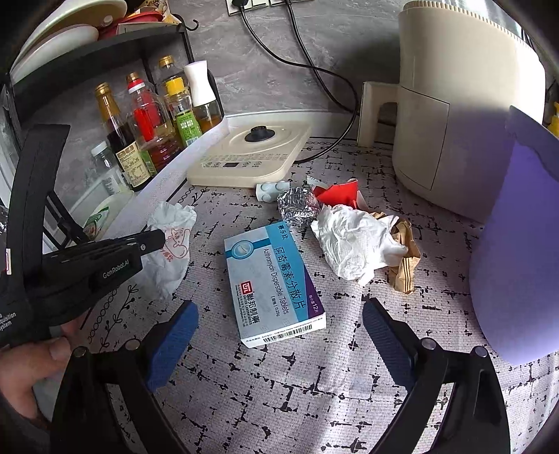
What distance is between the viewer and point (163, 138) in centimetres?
32.7

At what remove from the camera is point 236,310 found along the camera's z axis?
0.482ft

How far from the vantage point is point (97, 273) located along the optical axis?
0.257 ft

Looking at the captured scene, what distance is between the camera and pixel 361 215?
173mm

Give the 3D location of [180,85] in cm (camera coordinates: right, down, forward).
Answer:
(-19.2, -29.8, 30.4)

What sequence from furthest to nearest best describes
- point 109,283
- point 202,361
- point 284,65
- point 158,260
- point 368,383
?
point 284,65
point 158,260
point 202,361
point 368,383
point 109,283

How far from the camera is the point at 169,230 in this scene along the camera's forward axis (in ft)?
0.632

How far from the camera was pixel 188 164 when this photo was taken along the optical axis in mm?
373

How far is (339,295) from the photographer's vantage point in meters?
0.173

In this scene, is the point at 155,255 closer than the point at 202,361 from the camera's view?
No

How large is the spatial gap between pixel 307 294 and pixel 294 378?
0.212ft

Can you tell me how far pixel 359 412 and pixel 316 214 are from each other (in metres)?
0.172

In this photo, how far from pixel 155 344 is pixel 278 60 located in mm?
472

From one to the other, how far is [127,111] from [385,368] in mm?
513

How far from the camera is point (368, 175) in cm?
28.4

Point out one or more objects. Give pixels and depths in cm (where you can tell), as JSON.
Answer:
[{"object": "crumpled white tissue", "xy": [353, 241], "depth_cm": 16.8}, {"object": "black rack", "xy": [91, 63]}, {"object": "foil ball", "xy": [297, 206], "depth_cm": 20.2}, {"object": "purple bin", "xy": [517, 244]}, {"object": "cream air fryer", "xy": [464, 104]}, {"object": "red scrap", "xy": [337, 195], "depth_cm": 19.4}]

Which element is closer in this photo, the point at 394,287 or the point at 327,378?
the point at 327,378

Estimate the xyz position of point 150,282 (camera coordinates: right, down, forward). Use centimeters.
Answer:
(-12.0, 4.0, 17.3)
